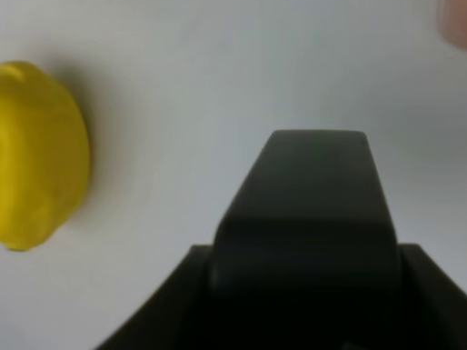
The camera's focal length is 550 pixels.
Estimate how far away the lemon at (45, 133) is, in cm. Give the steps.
Actual size ≈ 7.6 cm
Endpoints: (45, 74), (45, 240)
Size in the image = 240 − 74 = 166 px
Depth = focal length × actual size / size in the image = 550 × 7.6 / 166 = 25.2 cm
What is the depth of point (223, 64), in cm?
26.6
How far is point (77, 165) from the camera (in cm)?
26.2
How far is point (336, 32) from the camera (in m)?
0.253
